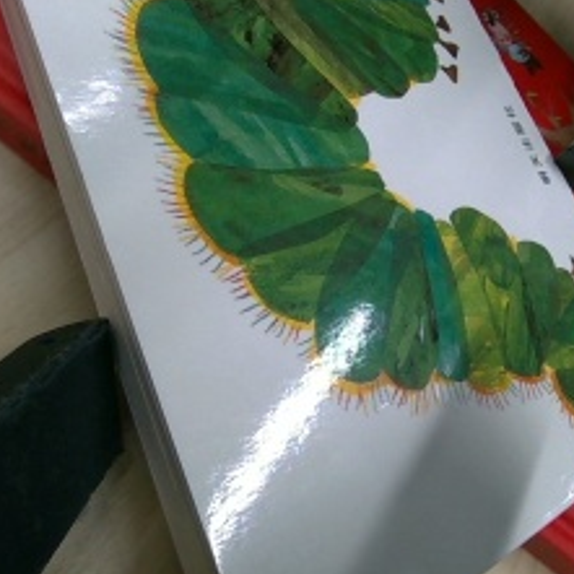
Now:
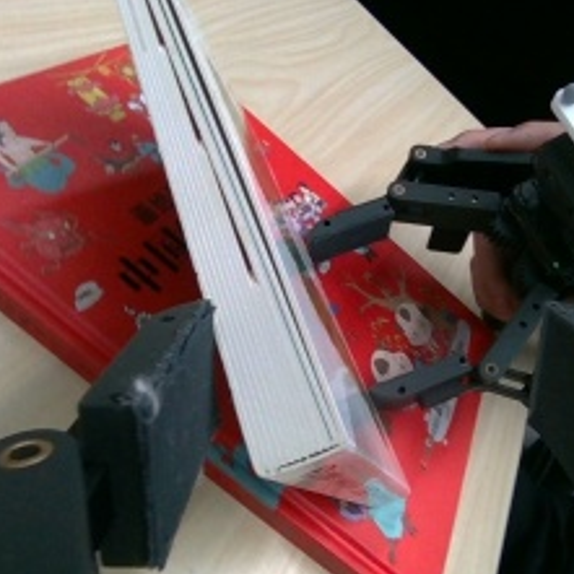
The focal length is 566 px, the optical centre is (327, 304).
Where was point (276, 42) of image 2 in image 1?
out of view
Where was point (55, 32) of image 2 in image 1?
out of view
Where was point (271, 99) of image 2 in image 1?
out of view
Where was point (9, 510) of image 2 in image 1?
on the gripper
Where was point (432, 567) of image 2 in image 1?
out of view
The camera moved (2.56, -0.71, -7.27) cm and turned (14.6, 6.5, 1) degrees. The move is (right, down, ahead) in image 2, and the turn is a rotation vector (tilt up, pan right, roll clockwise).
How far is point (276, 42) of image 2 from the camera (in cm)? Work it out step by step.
In image 1: out of view, so can't triangulate
Depth by eye ≈ 39.3 cm
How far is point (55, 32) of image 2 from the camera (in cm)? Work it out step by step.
In image 1: out of view, so can't triangulate
Depth by eye ≈ 26.5 cm
